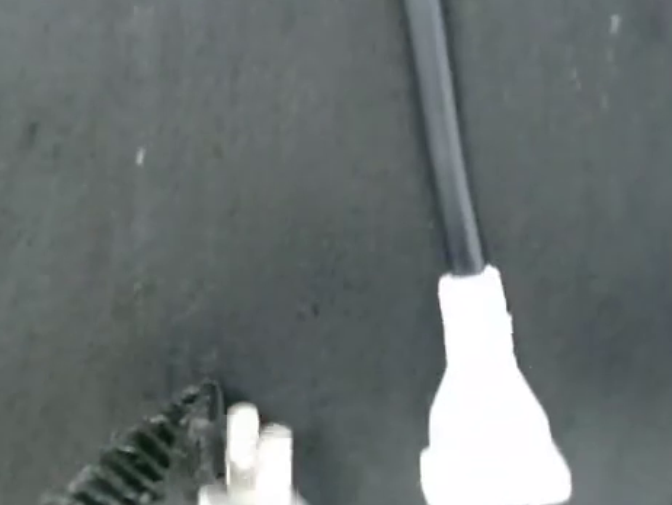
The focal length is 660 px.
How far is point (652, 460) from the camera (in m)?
0.128
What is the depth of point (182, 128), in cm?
9.8
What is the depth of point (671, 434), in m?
0.125
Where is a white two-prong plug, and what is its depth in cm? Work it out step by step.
Pixel: (492, 459)
Endpoints: (429, 441), (539, 402)
Size in pixels = sqrt((539 - 429)^2 + (441 - 402)^2) = 117 px
Actual size ≈ 2.1 cm
Depth = focal length * actual size / size in pixels = 660 * 2.1 / 117 = 11.8 cm
